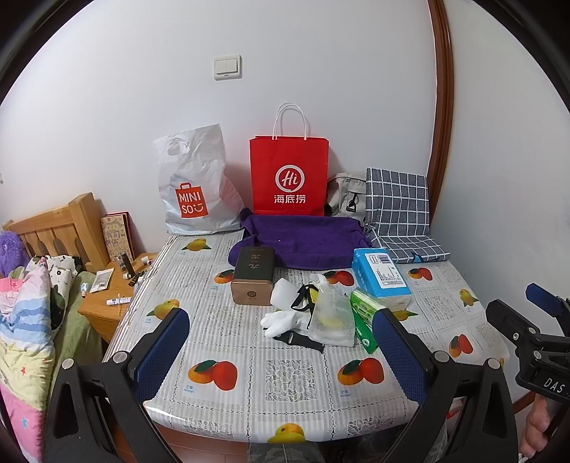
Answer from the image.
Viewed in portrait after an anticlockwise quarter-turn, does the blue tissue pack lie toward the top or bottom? Top.
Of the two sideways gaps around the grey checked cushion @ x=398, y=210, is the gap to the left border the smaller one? No.
